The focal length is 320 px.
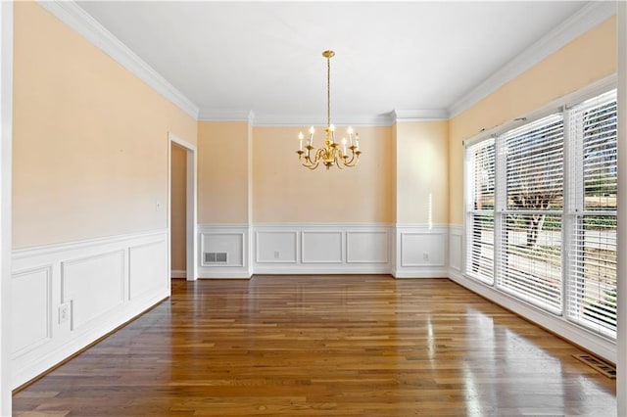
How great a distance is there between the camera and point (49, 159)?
7.94ft

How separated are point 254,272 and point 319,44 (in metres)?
3.94

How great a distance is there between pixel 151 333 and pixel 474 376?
285 cm

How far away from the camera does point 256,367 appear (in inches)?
95.3

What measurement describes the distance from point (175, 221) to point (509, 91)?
5376 millimetres

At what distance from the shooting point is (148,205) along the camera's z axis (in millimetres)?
3863

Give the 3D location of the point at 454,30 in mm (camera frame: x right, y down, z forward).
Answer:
(1310, -1657, 2963)

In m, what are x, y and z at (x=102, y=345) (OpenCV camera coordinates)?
(-1.89, 1.22, 2.84)

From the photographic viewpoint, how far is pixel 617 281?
827mm

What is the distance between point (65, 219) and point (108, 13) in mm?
1778

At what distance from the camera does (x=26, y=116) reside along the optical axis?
7.28 feet

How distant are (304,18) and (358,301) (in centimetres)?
324

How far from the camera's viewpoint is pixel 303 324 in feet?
10.9

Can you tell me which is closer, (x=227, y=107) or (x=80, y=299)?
(x=80, y=299)

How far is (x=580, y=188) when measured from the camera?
2.84 m

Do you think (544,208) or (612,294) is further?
(544,208)

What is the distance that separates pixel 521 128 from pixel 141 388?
438 centimetres

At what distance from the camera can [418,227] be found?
5473 millimetres

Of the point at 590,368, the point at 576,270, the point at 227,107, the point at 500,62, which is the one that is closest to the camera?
the point at 590,368

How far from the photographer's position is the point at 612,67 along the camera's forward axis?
247cm

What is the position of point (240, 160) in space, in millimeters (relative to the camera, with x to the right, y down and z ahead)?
(-1254, -833, 5465)

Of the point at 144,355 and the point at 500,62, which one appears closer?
the point at 144,355

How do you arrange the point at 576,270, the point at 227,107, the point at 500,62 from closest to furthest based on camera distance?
the point at 576,270 < the point at 500,62 < the point at 227,107
